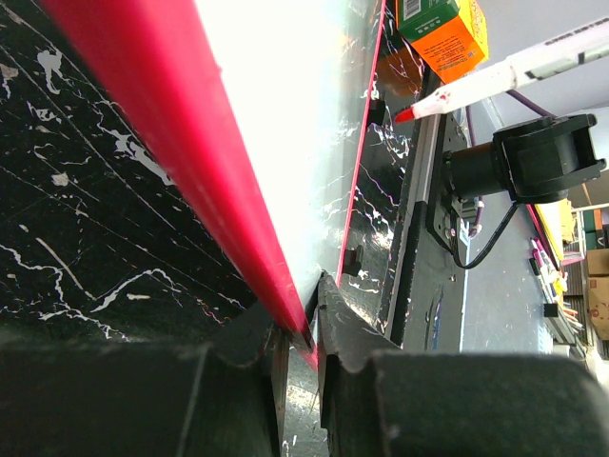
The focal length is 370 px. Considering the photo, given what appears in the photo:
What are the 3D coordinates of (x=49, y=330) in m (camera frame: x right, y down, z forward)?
(-0.108, 0.042, 0.155)

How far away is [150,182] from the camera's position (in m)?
0.197

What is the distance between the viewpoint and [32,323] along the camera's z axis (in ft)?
0.495

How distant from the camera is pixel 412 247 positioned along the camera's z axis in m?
0.390

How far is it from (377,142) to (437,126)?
135mm

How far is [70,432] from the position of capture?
29mm

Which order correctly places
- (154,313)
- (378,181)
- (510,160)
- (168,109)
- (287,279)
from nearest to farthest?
(168,109), (287,279), (154,313), (378,181), (510,160)

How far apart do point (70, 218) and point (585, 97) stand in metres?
0.840

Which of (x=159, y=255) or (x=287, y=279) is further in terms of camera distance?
(x=159, y=255)

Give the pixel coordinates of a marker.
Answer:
(515, 72)

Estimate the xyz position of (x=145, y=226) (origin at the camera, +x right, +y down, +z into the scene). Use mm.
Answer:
(-83, -3, 191)

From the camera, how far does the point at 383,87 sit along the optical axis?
39.4 cm

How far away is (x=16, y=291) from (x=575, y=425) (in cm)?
18.3

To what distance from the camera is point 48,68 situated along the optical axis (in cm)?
16.9

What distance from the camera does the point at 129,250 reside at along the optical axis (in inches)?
7.23

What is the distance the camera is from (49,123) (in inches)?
6.54

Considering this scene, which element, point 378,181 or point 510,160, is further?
point 510,160

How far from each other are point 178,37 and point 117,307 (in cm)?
17.0
